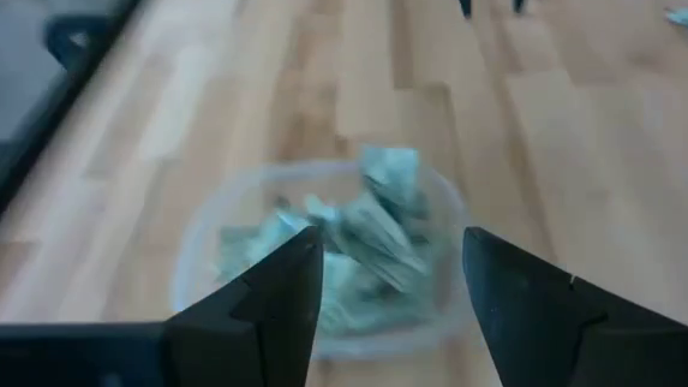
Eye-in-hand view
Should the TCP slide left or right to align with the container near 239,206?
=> left
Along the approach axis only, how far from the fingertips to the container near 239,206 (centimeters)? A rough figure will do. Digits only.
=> 15
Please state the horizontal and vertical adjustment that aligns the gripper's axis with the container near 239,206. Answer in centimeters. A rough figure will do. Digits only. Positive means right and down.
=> -9, 6
